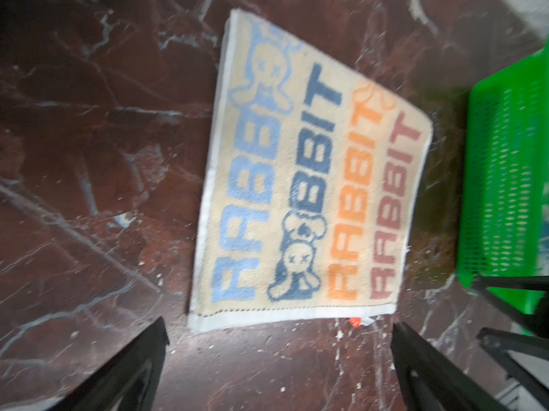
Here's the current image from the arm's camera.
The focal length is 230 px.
Pixel (215, 323) has a depth from the camera of 20.1 cm.
From pixel (309, 356) to pixel (404, 393) it is 19.6 cm.
Pixel (404, 393) lies at roughly 8.4 cm from the camera.
Looking through the camera, pixel (121, 218) is about 16.8 cm away.
